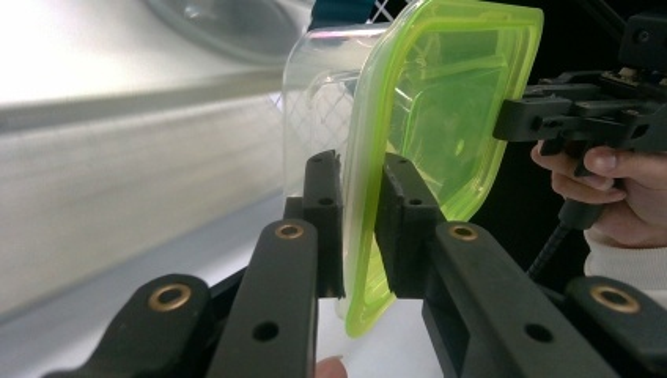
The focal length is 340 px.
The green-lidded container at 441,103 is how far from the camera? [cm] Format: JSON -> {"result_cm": 17.7}
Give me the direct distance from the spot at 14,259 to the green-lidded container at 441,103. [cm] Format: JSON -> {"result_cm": 31.2}
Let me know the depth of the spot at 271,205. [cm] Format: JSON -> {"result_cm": 42.4}
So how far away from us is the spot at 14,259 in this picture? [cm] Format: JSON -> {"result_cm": 24.8}
